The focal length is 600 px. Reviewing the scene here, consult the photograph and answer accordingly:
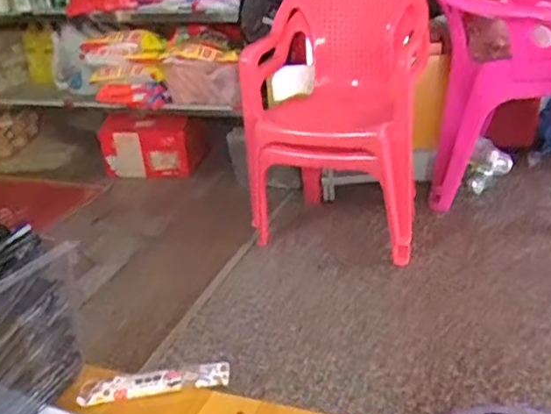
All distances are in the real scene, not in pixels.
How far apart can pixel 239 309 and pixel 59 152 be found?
57.55 inches

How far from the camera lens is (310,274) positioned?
1.630 meters

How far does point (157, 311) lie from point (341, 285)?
525mm

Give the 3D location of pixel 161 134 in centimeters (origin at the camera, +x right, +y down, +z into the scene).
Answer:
(-43.3, -27.7, 233.2)

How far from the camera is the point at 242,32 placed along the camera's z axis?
203.1cm

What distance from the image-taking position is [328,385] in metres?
1.232

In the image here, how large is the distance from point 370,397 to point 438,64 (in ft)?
4.248

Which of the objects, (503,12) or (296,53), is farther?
(296,53)

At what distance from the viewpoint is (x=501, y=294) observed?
1449mm

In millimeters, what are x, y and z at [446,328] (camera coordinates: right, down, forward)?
(393, 280, 1352)

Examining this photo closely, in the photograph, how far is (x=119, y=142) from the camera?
2.394 m

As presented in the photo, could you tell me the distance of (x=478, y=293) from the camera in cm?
147.9

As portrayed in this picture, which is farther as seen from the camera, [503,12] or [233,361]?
[503,12]

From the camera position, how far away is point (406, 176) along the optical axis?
65.39 inches

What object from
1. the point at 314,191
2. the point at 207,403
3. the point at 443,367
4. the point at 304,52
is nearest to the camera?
the point at 207,403

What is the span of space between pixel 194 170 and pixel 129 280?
2.585 feet

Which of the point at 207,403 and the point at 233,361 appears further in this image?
the point at 233,361

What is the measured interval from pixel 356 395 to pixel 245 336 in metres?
0.340

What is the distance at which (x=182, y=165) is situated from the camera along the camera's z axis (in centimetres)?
241.6

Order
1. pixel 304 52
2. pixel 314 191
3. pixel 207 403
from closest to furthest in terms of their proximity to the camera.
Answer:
pixel 207 403
pixel 304 52
pixel 314 191

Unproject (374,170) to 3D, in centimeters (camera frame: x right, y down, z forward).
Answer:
(26.1, -9.6, 156.1)

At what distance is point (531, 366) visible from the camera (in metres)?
1.229

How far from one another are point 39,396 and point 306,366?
2.737 feet
